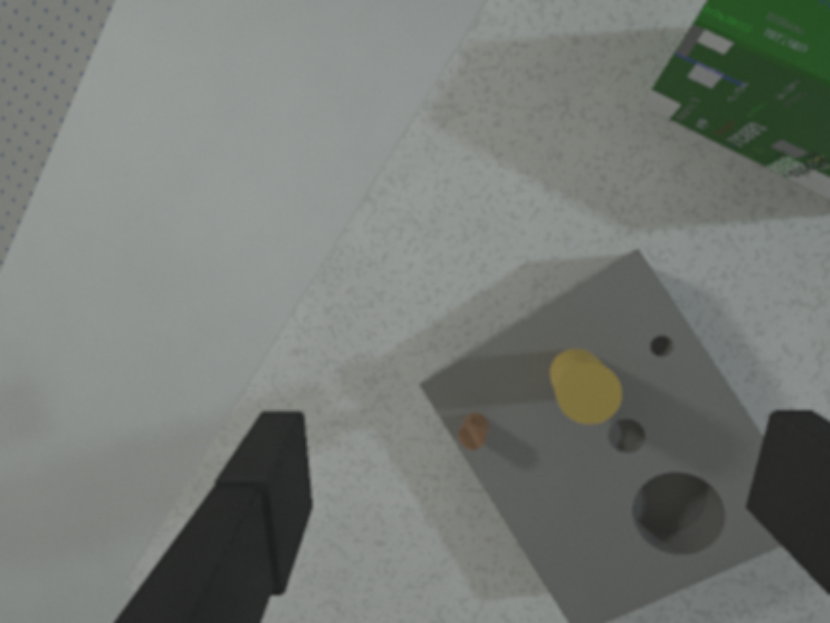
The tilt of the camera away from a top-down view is 13 degrees.
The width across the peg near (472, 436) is 0.9 cm.
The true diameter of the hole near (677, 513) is 2.8 cm.
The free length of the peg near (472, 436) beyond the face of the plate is 1.4 cm.
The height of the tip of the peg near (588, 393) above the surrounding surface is 3.1 cm.
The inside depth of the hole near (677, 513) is 1.5 cm.
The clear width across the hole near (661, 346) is 0.7 cm.
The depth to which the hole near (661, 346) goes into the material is 0.5 cm.
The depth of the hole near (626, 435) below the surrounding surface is 0.5 cm.
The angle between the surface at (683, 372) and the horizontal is 0 degrees.
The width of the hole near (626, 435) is 1.2 cm.
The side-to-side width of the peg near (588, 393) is 1.7 cm.
